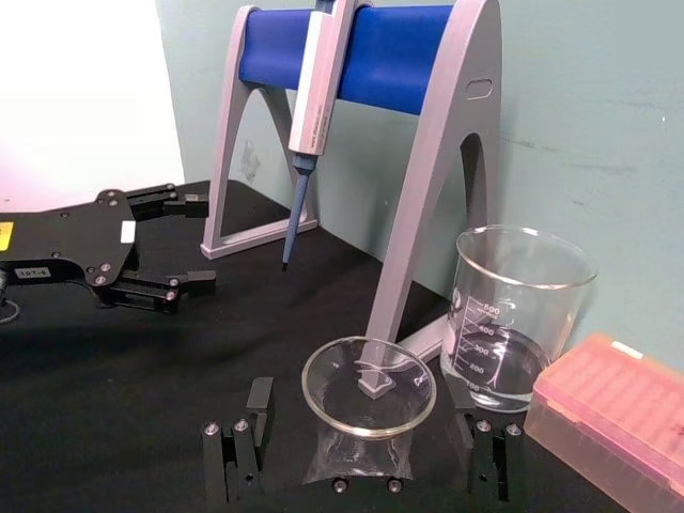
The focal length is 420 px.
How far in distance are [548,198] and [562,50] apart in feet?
0.352

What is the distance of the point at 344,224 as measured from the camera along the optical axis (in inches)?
22.04

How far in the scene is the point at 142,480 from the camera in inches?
10.27

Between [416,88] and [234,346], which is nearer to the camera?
[416,88]

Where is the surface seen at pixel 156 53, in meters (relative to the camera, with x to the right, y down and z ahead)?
(-0.386, -0.428, 0.880)

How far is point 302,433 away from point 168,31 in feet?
2.797

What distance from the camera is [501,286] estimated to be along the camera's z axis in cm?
26.8

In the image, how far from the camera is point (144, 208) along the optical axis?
0.314 meters

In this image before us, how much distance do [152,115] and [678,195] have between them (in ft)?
3.123

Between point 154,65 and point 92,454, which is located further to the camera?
point 154,65

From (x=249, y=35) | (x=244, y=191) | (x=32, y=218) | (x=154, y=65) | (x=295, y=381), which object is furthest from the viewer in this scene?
(x=154, y=65)

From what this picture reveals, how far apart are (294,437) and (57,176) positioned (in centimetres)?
84.8

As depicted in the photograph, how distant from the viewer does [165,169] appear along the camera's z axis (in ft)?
3.249

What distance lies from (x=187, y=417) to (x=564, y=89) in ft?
1.191

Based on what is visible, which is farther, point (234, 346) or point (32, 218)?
point (234, 346)

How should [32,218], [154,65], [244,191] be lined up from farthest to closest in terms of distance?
[154,65] → [244,191] → [32,218]

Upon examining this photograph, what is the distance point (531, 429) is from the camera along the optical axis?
29.5 cm

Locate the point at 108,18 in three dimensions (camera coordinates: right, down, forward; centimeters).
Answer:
(-44.7, -46.1, 80.7)

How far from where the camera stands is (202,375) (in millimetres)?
341

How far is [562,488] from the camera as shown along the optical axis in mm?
264

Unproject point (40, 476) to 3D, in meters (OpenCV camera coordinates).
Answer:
(-0.188, 0.138, 0.262)

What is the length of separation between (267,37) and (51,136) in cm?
66.2

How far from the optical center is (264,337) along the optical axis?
0.384m
